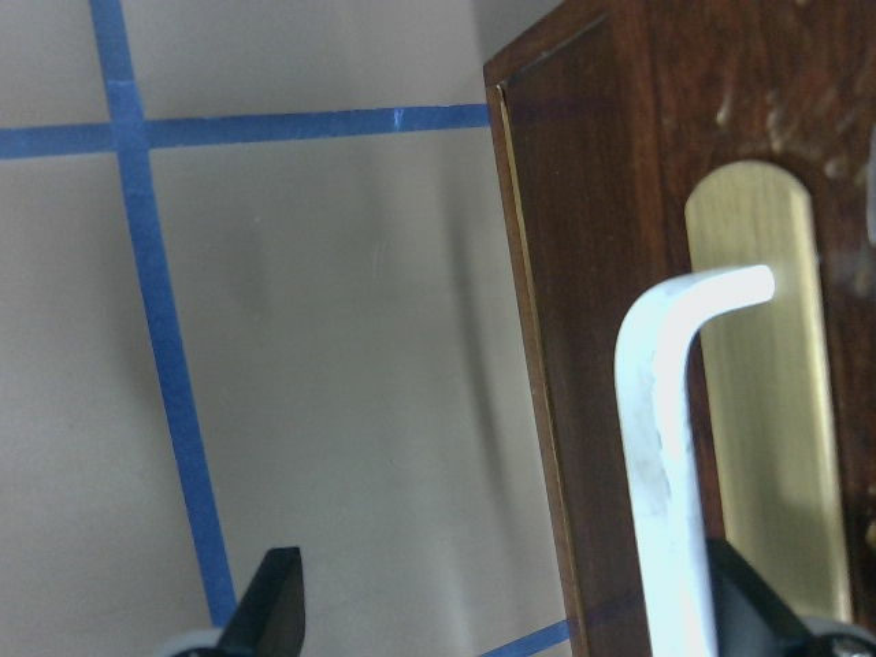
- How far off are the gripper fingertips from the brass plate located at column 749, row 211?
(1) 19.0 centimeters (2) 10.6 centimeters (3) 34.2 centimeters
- 2
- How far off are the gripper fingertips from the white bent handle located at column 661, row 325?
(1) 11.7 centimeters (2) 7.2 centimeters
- 2
